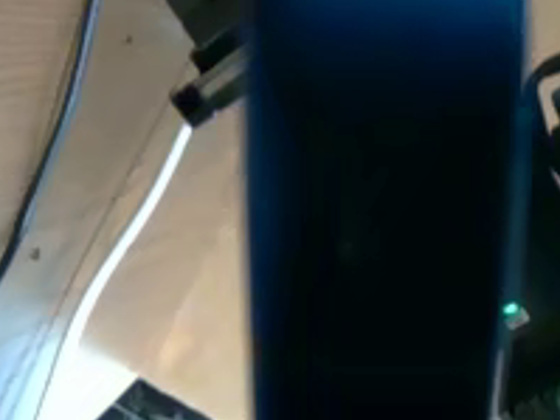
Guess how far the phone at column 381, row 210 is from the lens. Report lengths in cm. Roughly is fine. 5 centimetres
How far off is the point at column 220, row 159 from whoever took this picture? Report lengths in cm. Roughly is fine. 76 centimetres
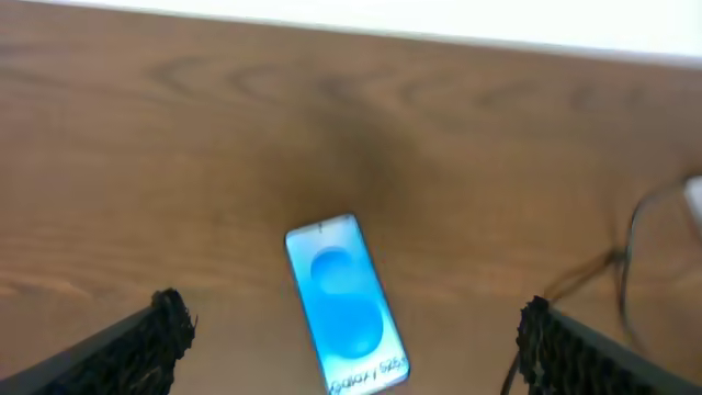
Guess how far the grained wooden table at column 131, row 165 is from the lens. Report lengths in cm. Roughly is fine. 36 centimetres
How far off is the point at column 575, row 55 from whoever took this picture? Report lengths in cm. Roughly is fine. 50 centimetres
